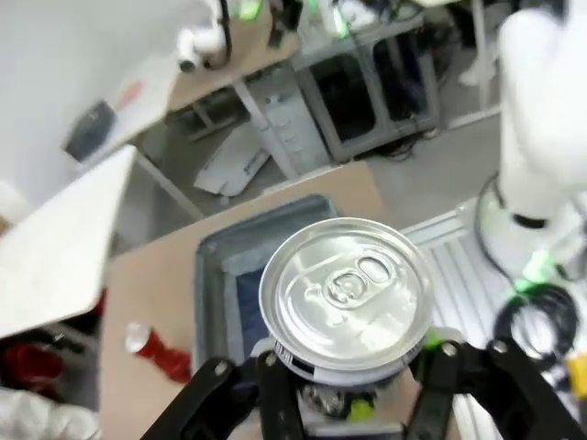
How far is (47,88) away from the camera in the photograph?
1533 millimetres

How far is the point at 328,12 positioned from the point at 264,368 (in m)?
1.54

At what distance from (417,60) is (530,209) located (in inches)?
50.47

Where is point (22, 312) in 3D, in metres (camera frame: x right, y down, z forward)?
(-0.867, 0.278, 0.781)

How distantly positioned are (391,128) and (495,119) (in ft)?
2.15

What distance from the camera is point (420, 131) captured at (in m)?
1.72

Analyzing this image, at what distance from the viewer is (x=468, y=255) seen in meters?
0.55

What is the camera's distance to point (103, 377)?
0.53 m

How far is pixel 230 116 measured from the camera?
8.441 feet

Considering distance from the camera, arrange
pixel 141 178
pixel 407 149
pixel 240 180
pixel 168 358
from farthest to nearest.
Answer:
pixel 141 178
pixel 240 180
pixel 407 149
pixel 168 358

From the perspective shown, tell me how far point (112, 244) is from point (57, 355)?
1.44 meters

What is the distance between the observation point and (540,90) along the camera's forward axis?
22.5cm

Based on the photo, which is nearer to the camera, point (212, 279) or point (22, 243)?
point (212, 279)

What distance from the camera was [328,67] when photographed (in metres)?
1.62

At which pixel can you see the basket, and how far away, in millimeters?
(215,276), 517 millimeters

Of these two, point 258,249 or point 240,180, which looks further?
point 240,180

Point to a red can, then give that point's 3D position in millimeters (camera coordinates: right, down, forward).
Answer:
(153, 347), at (-188, 164, 397)

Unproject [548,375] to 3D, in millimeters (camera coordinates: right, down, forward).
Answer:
(403, 238, 377)

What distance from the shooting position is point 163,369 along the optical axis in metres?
0.43
